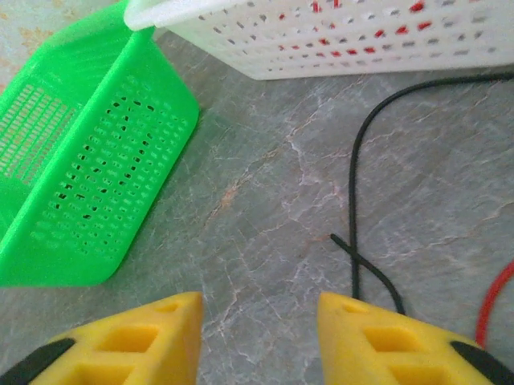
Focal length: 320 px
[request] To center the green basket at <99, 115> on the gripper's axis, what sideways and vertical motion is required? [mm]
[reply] left by 104 millimetres, then up by 28 millimetres
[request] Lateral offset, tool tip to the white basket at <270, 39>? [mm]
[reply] right by 6 millimetres
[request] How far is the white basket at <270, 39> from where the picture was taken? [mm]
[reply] 186 millimetres
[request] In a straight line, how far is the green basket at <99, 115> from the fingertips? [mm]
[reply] 170 millimetres
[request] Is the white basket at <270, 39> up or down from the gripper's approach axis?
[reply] up
